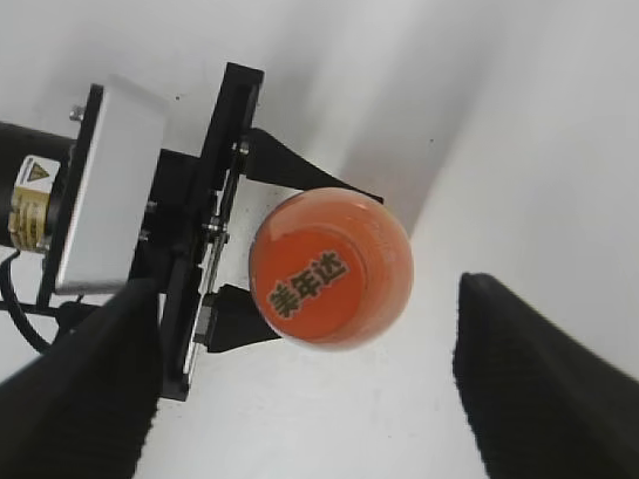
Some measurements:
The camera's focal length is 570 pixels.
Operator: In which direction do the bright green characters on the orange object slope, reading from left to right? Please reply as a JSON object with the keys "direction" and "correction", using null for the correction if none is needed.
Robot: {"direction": "upward", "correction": "The characters are dark, not bright green."}
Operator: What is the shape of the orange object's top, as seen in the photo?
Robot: The top of the orange object is round.
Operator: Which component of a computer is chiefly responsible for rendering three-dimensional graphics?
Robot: The graphics processing unit (GPU)
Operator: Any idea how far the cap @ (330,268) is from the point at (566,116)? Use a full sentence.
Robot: The segment joining the cap @ (330,268) and the point at (566,116) has a length of 11.1 in.
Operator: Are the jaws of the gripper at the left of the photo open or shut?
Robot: The jaws of the gripper are open.
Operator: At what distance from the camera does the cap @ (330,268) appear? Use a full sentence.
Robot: From where the picture was taken, the cap @ (330,268) is about 6.1 in away.
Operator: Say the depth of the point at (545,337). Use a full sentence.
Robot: The scene depth at the point at (545,337) is 3.7 in.
